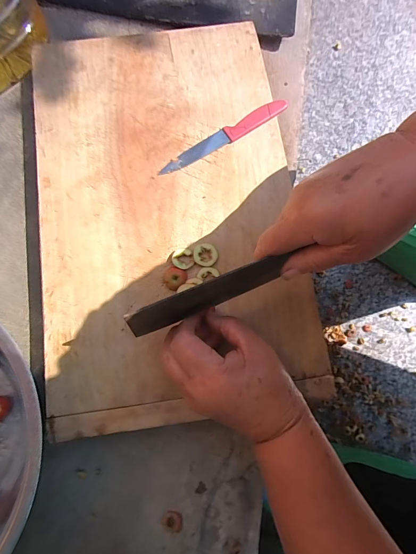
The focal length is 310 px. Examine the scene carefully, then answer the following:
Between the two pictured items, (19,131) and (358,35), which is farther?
(358,35)

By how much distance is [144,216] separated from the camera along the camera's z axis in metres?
0.337

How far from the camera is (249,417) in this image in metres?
0.237

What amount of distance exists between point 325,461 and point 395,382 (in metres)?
0.371

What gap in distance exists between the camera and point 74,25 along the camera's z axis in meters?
0.423

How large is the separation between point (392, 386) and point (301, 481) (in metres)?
0.386

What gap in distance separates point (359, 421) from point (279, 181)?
413 millimetres

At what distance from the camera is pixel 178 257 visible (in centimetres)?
32.4

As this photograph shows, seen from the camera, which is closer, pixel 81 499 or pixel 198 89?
pixel 81 499

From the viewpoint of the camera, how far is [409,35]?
674mm

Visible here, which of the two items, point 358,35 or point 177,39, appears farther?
point 358,35

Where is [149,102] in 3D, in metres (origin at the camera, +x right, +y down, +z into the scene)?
(-0.069, -0.208, 0.365)

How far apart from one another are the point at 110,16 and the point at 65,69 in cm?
12.7

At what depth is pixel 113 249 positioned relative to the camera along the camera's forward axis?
0.328m

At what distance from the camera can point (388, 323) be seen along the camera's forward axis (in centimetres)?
53.6

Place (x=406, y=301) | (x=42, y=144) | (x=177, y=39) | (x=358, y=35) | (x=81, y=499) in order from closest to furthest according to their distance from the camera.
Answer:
(x=81, y=499) < (x=42, y=144) < (x=177, y=39) < (x=406, y=301) < (x=358, y=35)

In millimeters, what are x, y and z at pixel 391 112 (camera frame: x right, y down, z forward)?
(378, -338, 630)

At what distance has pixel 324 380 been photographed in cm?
30.6

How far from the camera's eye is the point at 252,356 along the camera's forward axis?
0.245 m

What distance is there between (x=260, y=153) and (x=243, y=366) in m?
0.246

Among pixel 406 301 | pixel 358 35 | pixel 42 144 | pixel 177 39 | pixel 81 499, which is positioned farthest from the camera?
pixel 358 35

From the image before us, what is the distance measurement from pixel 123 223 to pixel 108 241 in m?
0.026

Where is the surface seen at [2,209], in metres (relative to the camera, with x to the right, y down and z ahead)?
(-0.246, -0.081, 0.367)
